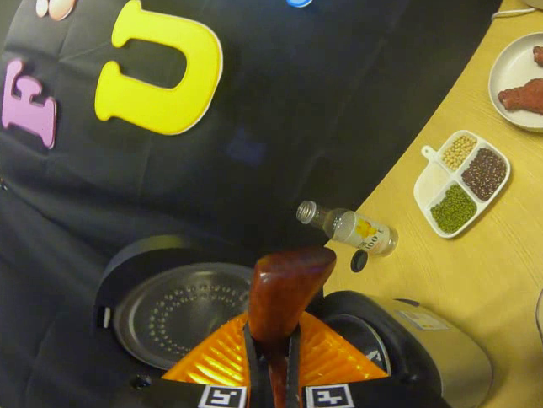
Prompt: From the camera, how far is the small bottle seen at (352,227) in cm? Reply in plain English.
Response: 46.1 cm, roughly.

Prompt: Looking at this photo, is the point at (426,206) farther from the camera than the spoon seen at (279,292)? Write 1 for yes and 0 for no.
Response: 1

Prompt: please estimate depth for the point at (474,267)
Give it in cm. Reply in plain English.
Response: The point at (474,267) sits about 28.8 cm away.

Prompt: Based on this photo, what's the distance between the small bottle seen at (352,227) and the spoon seen at (279,292) in cm? Reply in plain English.
Response: Around 39.7 cm, point to point.

Prompt: What's the range from the camera to the point at (231,167) in cm? Reply in plain English.
Response: Around 65.0 cm.

Prompt: Seen from the camera, which is farther off, the point at (249,324) or the point at (91,52)? Reply in plain English.
Response: The point at (91,52) is the farther one.

Prompt: closest to cam between the point at (258,323) and the point at (82,142)? Reply in plain English.
Response: The point at (258,323), it seems.

